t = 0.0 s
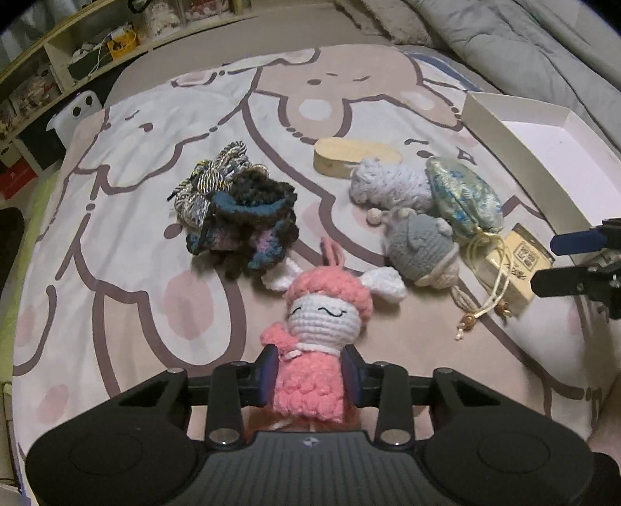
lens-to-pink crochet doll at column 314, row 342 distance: 6.5 inches
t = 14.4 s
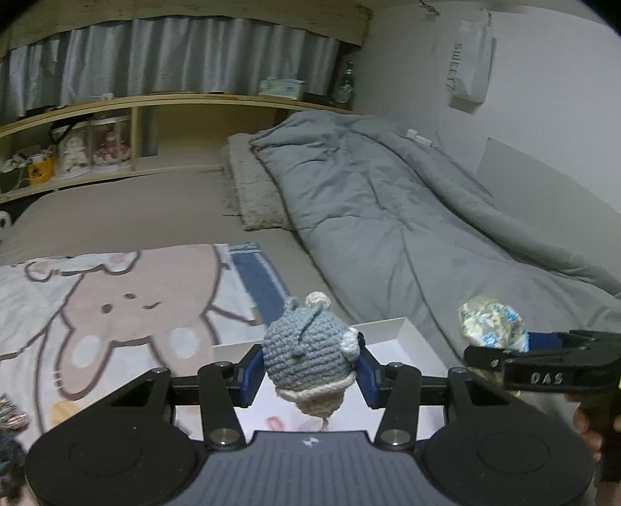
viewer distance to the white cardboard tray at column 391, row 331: 18.5 inches
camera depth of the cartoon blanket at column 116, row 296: 17.1 inches
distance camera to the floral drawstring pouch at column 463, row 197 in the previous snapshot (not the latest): 8.0 inches
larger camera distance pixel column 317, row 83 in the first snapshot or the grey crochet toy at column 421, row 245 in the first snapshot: pixel column 317, row 83 in the first snapshot
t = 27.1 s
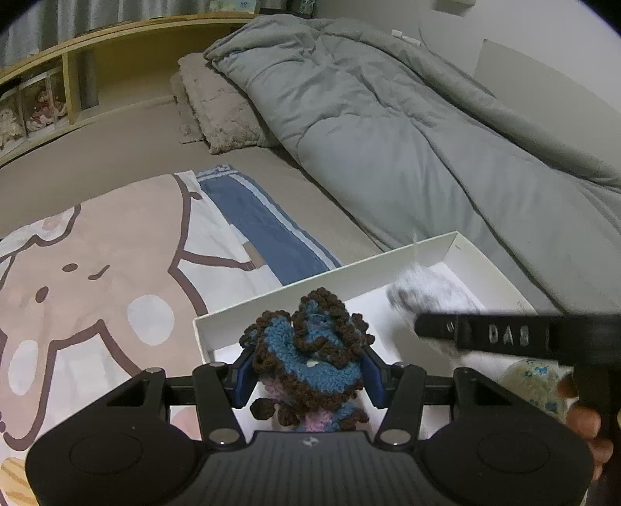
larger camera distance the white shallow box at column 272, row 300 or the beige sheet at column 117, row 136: the beige sheet
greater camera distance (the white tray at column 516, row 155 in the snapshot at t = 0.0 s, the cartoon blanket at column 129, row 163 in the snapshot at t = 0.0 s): the cartoon blanket
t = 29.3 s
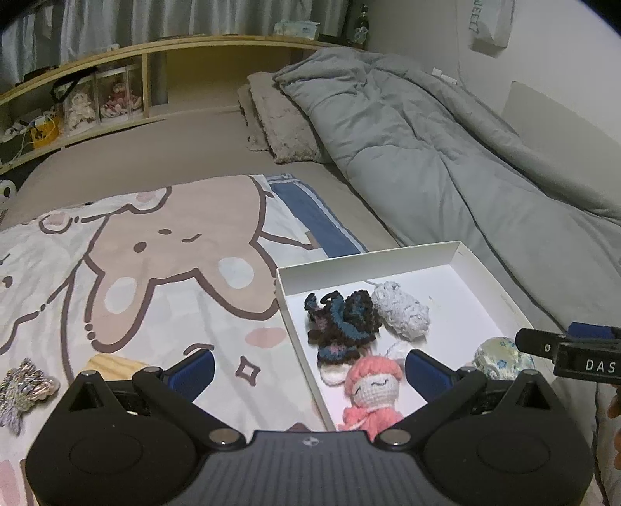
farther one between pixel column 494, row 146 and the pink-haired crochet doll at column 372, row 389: pixel column 494, row 146
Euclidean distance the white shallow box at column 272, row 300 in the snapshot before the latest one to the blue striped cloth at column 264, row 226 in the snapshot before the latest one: 6.0 inches
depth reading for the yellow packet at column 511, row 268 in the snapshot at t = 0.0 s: 7.6 inches
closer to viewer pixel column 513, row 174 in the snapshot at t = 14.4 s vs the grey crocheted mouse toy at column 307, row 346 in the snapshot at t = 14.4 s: the grey crocheted mouse toy at column 307, row 346 in the snapshot at t = 14.4 s
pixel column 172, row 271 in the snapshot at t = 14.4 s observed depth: 20.1 inches
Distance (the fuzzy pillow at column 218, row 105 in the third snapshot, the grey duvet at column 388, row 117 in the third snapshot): 14.2 inches
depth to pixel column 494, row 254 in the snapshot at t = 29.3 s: 15.8 inches
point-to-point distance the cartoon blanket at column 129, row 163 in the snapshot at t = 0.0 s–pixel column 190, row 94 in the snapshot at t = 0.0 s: 7.5 inches
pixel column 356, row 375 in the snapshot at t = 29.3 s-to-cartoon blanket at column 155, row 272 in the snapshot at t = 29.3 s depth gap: 4.1 inches
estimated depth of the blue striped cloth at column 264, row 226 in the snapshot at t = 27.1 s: 13.9 inches
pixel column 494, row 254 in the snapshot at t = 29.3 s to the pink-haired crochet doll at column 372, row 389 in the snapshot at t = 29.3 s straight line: 12.6 inches
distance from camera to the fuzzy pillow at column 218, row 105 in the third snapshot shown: 20.4 inches
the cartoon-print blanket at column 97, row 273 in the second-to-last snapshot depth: 10.5 inches
